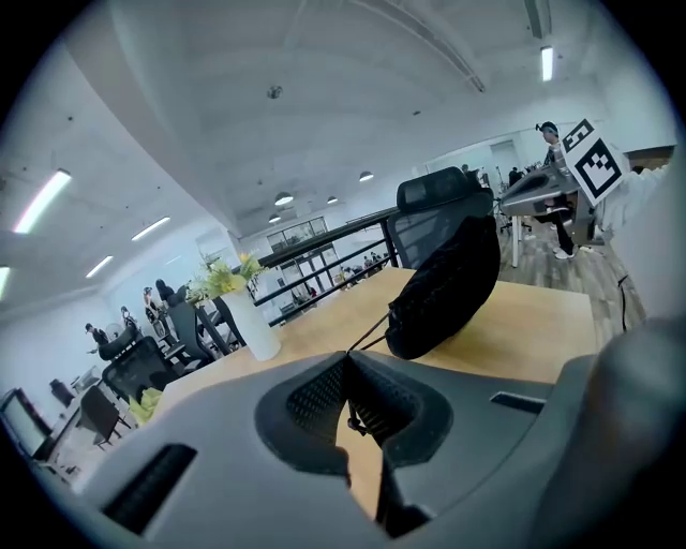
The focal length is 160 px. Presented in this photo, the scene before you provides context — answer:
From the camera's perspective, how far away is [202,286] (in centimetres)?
33.4

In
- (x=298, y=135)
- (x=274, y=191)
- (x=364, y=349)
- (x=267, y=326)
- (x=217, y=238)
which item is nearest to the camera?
(x=364, y=349)

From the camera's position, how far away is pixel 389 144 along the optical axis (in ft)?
13.118

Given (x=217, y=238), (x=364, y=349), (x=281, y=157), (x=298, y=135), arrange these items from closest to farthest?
(x=364, y=349) < (x=298, y=135) < (x=281, y=157) < (x=217, y=238)

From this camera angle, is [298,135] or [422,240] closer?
[422,240]

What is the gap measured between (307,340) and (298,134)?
4038 millimetres

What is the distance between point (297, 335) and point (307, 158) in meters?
4.624

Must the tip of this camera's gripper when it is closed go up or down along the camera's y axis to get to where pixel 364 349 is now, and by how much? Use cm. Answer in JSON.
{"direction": "down", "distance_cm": 13.2}

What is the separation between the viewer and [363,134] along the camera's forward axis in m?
3.483

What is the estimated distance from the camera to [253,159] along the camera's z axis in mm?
2872

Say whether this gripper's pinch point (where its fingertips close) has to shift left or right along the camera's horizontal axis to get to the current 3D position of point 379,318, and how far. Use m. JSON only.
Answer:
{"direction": "right", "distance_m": 0.098}

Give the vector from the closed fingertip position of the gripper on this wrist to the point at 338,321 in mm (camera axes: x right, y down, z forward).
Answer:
(-27, 108, 415)

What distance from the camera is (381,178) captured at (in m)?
5.305

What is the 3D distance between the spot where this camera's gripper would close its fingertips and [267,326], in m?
0.449

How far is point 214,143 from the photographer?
193.5cm

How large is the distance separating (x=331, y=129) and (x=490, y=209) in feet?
13.150

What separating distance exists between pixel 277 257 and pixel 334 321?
24.06 inches

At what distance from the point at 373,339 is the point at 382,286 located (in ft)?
0.961

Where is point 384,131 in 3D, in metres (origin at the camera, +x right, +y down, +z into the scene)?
(1.091, -3.832, 3.484)

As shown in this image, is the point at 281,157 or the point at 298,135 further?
the point at 281,157

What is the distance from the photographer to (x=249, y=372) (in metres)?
0.398

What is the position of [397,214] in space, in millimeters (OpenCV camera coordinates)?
(277, -301, 793)

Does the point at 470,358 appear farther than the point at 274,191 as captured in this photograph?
No

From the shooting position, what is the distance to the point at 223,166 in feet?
8.401

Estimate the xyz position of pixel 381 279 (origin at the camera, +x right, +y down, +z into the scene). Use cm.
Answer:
(16.9, 3.0, 72.2)

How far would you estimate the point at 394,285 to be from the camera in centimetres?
61.8

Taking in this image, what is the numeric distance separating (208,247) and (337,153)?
4.447 meters
